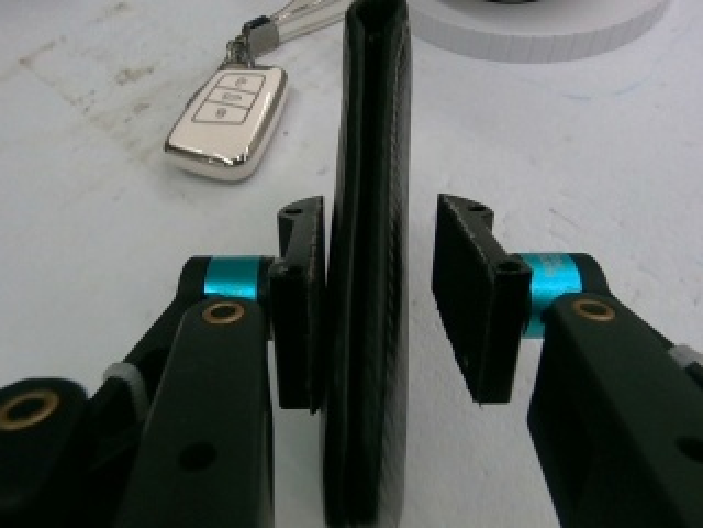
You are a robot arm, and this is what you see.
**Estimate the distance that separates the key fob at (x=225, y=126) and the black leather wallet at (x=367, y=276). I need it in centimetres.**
14.3

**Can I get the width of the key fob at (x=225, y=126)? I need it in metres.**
0.040

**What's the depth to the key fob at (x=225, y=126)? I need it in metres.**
0.209

